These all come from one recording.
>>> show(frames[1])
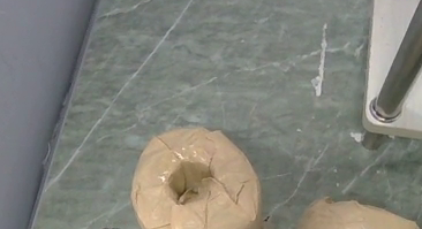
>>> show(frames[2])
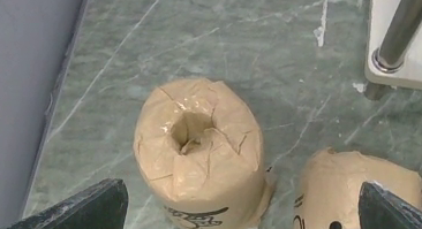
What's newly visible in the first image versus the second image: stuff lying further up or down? up
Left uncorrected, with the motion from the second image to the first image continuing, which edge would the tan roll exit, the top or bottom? bottom
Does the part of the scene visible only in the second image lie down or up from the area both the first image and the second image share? down
